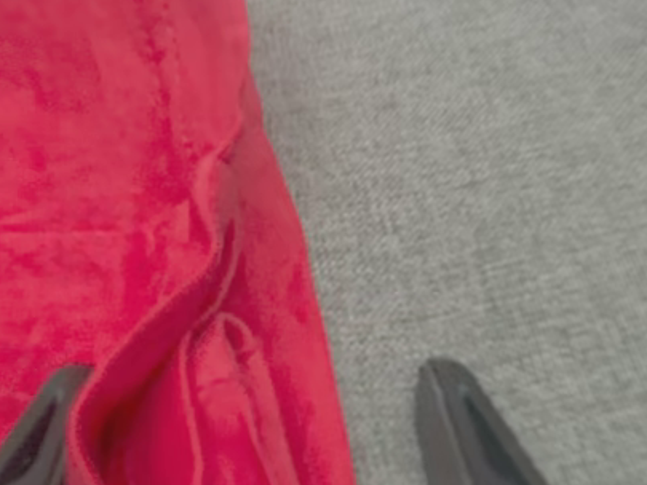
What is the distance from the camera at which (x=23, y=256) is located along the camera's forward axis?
0.11 metres

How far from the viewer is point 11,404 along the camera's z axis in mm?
94

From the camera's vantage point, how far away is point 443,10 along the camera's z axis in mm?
147

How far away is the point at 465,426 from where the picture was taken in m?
0.09

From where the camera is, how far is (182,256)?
0.346ft

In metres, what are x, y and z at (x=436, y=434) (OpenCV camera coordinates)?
(0.013, 0.022, 0.089)

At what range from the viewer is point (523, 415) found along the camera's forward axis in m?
0.10

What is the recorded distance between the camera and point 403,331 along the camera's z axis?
0.10 m

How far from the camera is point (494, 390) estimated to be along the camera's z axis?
9.7cm

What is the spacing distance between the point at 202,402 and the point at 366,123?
57 millimetres

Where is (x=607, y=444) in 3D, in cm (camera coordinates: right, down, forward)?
(3.2, 2.3, 9.1)

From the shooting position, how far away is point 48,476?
8.0cm

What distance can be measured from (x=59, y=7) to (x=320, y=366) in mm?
68

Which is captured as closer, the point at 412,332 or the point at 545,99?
the point at 412,332

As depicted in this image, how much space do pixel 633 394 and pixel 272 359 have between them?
0.04 metres

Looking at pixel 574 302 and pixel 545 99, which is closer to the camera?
pixel 574 302

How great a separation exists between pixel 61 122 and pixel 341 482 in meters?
0.07

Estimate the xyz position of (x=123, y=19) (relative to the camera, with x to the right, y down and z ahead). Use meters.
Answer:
(-0.030, -0.033, 0.119)

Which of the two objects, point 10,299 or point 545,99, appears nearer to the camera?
point 10,299

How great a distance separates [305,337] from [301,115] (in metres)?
0.04

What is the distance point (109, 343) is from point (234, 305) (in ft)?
0.06
